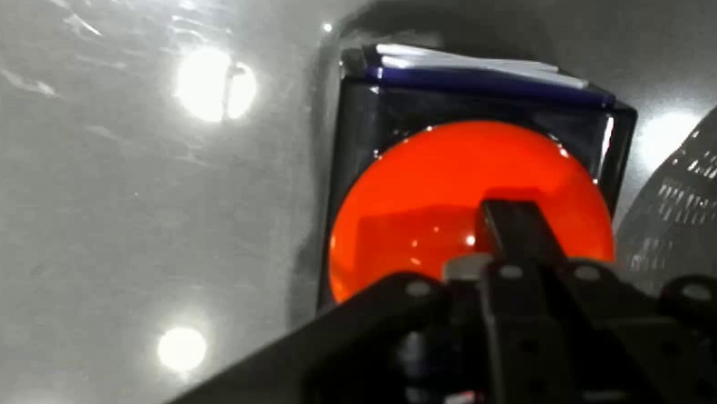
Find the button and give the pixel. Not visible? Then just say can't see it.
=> (402, 188)
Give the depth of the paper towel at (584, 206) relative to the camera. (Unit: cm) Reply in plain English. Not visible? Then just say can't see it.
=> can't see it
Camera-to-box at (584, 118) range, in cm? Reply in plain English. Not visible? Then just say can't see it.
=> The camera depth at the box at (584, 118) is 20.0 cm.
